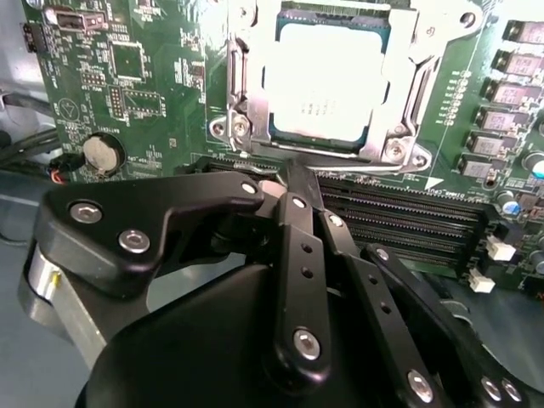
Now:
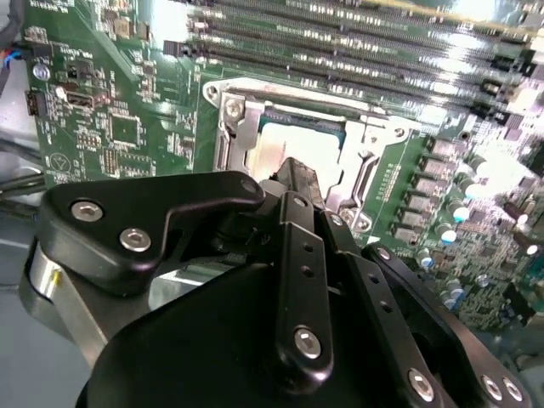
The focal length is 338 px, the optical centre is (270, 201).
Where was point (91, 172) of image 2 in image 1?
[100, 117]
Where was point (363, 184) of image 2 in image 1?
[417, 102]
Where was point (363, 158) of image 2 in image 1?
[416, 64]
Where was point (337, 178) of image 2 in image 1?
[382, 95]
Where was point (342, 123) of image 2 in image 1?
[386, 16]
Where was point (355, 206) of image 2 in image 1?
[408, 134]
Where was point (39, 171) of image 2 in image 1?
[54, 125]
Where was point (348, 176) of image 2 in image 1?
[396, 91]
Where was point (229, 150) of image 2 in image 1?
[243, 70]
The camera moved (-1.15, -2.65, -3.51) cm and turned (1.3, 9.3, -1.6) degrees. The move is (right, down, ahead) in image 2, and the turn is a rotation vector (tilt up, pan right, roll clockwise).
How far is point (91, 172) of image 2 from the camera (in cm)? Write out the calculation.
In image 1: (100, 117)
Lens distortion: small
Without the rotation = (100, 117) rotated by (-1.3, -9.3, 1.6) degrees = (28, 111)
Shift in x = 28 - 91 = -63 px
Pixels from centre = 28 - 270 = -242 px
Depth = (focal length × move right - pixels from centre × move ahead) / shift = (338 × (-1.15) - (-242) × (-3.51)) / (-63) = (-388.7 - 849.42) / (-63) = -1238.12 / (-63) = 19.7 cm
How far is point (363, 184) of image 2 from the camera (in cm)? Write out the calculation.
In image 1: (417, 102)
Lens distortion: small
Without the rotation = (417, 102) rotated by (-1.3, -9.3, 1.6) degrees = (357, 119)
Shift in y = 119 - 184 = -65 px
Pixels from centre = 119 - 201 = -82 px
Depth = (focal length × move down - pixels from centre × move ahead) / shift = (338 × (-2.65) - (-82) × (-3.51)) / (-65) = (-895.7 - 287.82) / (-65) = -1183.52 / (-65) = 18.2 cm
